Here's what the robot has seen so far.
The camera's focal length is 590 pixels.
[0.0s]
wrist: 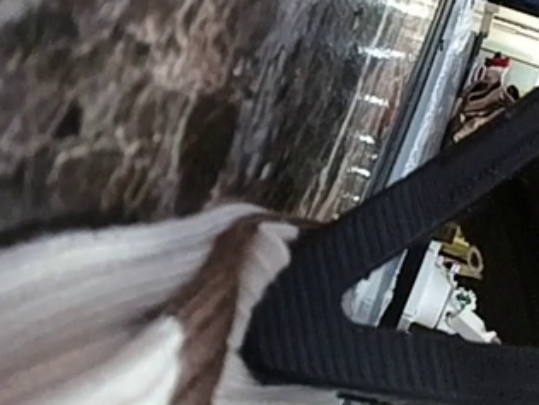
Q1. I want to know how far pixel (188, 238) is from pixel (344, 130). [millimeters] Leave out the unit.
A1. 83

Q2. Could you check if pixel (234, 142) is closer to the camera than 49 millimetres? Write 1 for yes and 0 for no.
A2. 0

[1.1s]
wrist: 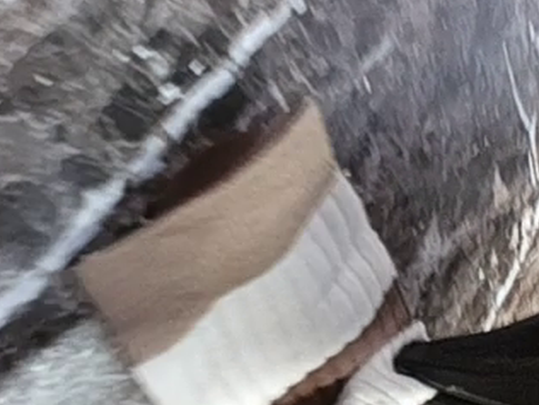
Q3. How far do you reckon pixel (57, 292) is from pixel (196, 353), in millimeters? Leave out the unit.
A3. 38

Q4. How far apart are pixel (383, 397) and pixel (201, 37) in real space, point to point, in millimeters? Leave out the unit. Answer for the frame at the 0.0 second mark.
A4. 55

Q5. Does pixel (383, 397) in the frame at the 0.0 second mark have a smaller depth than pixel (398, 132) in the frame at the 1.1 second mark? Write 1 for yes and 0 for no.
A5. 1

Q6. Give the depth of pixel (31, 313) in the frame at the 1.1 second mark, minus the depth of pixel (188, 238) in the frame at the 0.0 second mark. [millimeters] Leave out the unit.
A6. 48

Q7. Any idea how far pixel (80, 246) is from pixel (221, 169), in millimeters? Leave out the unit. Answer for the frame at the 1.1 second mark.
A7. 40

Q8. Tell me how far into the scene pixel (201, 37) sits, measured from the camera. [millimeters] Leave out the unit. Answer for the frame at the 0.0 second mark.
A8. 62

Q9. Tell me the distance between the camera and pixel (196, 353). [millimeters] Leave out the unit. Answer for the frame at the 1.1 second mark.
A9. 142

